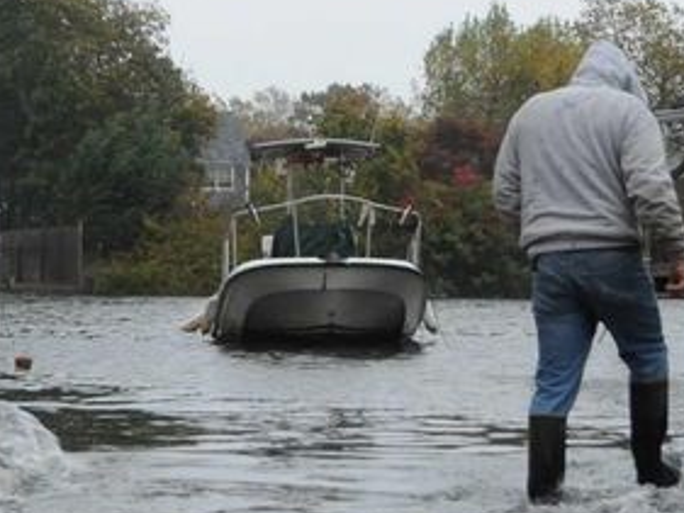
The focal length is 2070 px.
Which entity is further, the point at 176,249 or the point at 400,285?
the point at 176,249

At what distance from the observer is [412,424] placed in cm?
1269

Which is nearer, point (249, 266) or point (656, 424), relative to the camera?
point (656, 424)

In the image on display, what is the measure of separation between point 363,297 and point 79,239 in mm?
43058

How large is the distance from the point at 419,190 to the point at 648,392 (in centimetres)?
5377

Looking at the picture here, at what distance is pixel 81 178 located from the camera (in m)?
74.4

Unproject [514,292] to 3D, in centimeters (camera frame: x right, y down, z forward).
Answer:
(497, 105, 5988)

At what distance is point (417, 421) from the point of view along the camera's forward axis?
1292 centimetres

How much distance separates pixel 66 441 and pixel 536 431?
12.9ft

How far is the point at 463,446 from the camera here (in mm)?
11043

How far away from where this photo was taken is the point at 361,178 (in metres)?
58.6

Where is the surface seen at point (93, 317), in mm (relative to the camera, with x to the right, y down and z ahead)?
(-4803, 1177, 40028)

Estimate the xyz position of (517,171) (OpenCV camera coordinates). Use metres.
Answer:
(0.71, -0.35, 8.40)

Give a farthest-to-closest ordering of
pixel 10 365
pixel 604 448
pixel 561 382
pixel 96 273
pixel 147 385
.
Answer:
pixel 96 273 > pixel 10 365 > pixel 147 385 > pixel 604 448 > pixel 561 382

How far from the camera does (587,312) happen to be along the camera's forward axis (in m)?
8.11

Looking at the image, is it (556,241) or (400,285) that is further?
(400,285)

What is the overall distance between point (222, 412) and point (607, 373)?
6568 millimetres

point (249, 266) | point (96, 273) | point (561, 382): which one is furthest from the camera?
point (96, 273)

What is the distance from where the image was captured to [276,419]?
13042 mm

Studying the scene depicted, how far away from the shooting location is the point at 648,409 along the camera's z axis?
7998 millimetres

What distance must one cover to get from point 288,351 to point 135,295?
39.0 metres

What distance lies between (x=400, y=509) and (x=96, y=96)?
7189cm

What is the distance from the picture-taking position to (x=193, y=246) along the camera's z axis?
6912 cm
